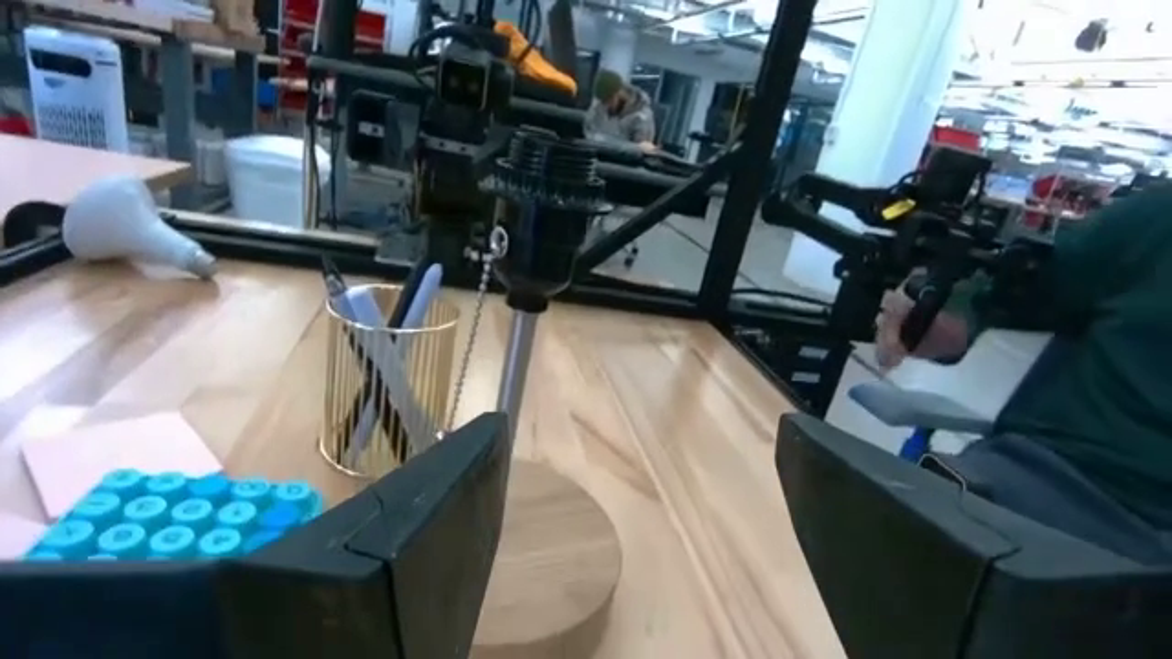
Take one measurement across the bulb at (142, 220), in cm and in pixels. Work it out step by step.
Real size ~ 7.0 cm
Edge pixels: (137, 258), (148, 189)
Size in the image = sqrt((148 - 137)**2 + (258 - 189)**2) = 70 px
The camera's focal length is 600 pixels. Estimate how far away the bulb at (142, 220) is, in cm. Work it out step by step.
Depth = focal length * real size / size in the image = 600 * 7.0 / 70 = 60.0 cm
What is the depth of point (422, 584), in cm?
6.7
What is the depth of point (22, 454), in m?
0.323
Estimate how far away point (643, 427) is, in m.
0.501
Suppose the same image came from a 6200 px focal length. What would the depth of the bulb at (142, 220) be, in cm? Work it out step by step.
Depth = focal length * real size / size in the image = 6200 * 7.0 / 70 = 620.0 cm
